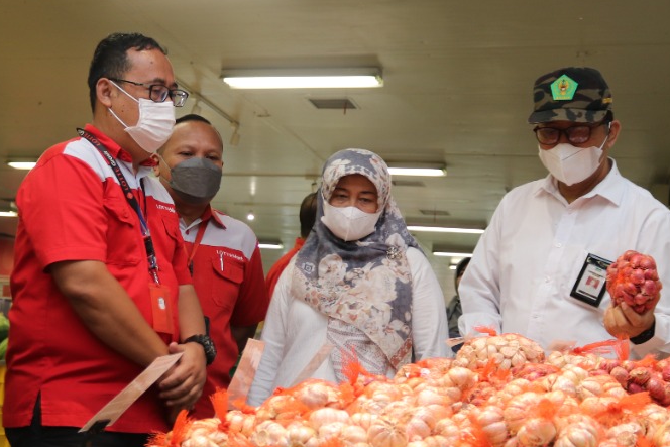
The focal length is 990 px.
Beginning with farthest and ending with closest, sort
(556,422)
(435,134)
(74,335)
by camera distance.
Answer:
(435,134) > (74,335) > (556,422)

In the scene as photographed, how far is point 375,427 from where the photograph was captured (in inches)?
67.5

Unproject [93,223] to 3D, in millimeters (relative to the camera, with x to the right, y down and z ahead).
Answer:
(-622, 0, 2505)

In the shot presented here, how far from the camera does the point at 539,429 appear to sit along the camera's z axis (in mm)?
1614

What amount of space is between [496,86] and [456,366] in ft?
24.9

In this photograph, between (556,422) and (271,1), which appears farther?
(271,1)

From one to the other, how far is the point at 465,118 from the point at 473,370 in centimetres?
873

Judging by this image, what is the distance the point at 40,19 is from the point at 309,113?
11.6ft

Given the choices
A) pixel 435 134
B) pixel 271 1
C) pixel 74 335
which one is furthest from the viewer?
pixel 435 134

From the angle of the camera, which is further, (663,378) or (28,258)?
(28,258)

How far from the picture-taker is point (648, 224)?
2.95 meters

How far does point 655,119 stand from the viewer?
10555mm

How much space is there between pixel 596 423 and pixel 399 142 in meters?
10.4

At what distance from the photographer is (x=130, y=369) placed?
254cm

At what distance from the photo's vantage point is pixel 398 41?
27.6 feet

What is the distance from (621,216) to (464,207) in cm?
1296

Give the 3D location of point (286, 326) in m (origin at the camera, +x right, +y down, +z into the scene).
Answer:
(-0.15, 0.32, 3.05)

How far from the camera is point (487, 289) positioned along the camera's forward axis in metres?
3.23

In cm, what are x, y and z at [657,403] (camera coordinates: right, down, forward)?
(64, 36, 206)

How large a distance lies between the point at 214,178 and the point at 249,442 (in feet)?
6.33

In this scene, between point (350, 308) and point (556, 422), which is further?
point (350, 308)

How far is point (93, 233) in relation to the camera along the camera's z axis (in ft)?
8.18

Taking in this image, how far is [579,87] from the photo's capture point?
2844mm
